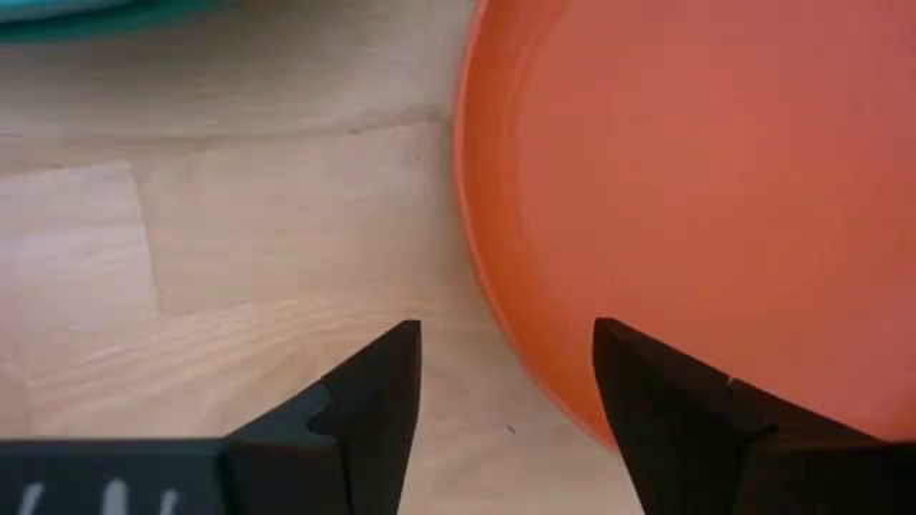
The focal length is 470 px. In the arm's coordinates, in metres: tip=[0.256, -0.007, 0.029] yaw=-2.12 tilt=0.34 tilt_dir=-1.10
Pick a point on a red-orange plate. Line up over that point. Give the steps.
Red-orange plate: at (684, 130)
Spot straight below the gripper: (471, 314)
Offset right in the image: about 0.072 m
Offset up in the image: about 0.059 m
Image right, in the arm's axes = (cos(yaw), sin(yaw)) = (cos(-2.12), sin(-2.12)) = (-0.522, -0.853)
Image up, in the arm's axes = (-sin(yaw), cos(yaw)) = (0.853, -0.522)
Move = offset right * image right + offset up * image up = 0.072 * (-0.522, -0.853) + 0.059 * (0.853, -0.522) = (0.013, -0.092) m
Target = tip + move = (0.256, -0.007) + (0.013, -0.092) = (0.269, -0.099) m
Distance to move = sqrt(0.013^2 + (-0.092)^2) = 0.093 m
Lined up to begin with (within 0.02 m)? 0.093 >= 0.02, so no
